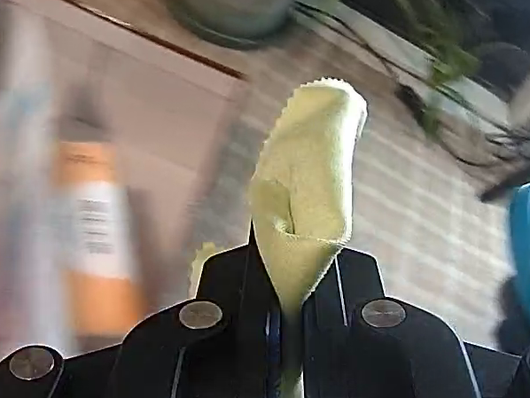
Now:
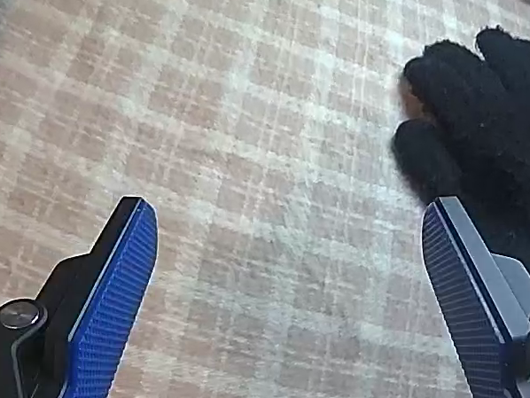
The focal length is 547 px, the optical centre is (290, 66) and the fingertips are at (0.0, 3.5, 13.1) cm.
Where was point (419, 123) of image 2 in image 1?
[512, 321]
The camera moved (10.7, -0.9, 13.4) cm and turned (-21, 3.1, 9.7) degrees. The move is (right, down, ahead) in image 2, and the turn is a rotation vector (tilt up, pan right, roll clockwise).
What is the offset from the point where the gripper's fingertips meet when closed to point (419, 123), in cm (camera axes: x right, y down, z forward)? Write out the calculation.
Same point in image 1: (512, 321)
Lens distortion: too large to triangulate
Depth by eye: about 31.8 cm
Right of the camera: about 7.7 cm
Down from the camera: about 3.4 cm
Offset = (right, down, depth) - fingertips = (7.7, 3.4, 31.8) - (0.0, 3.5, 13.1) = (7.7, -0.1, 18.7) cm
Would the fingertips close on that exact spot? no
